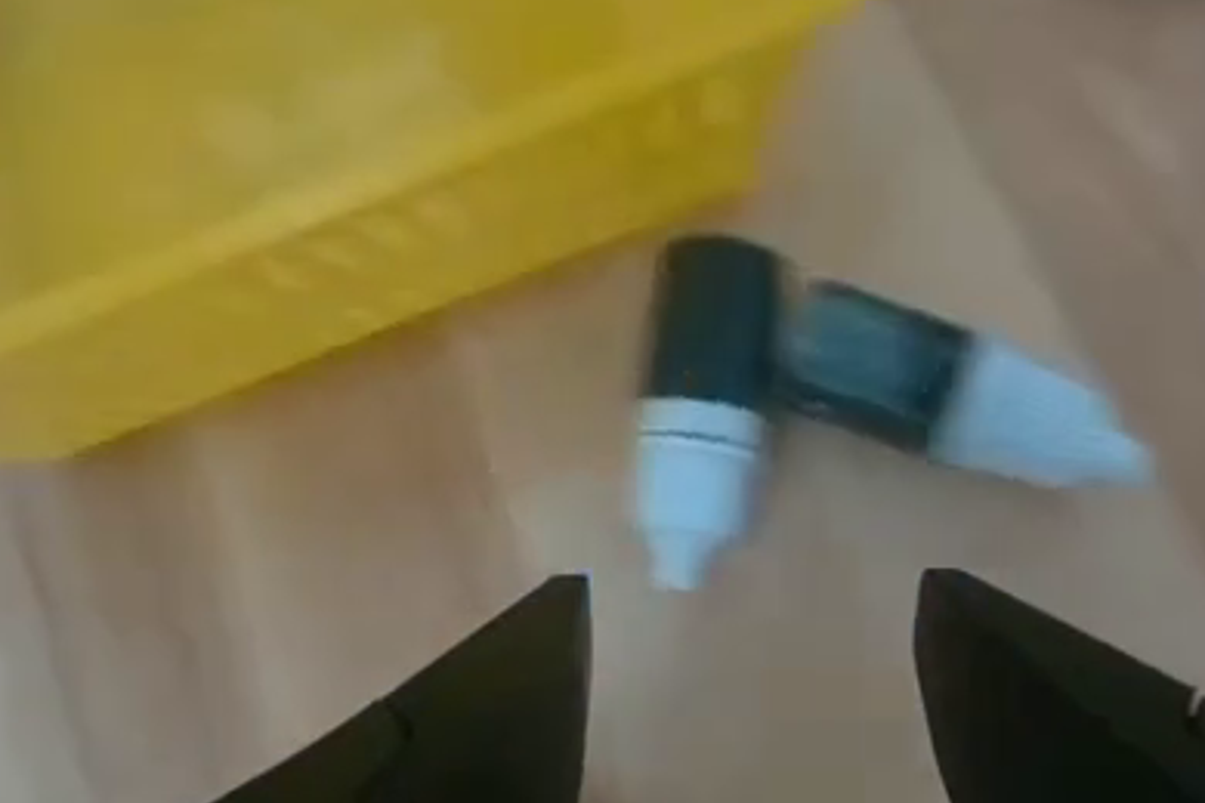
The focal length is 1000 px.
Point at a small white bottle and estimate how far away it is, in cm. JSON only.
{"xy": [718, 282], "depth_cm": 13.9}
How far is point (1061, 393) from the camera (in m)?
0.131
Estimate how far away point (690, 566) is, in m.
0.141
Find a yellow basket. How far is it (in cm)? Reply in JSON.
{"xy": [128, 128], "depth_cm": 17.6}
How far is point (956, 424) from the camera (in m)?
0.132
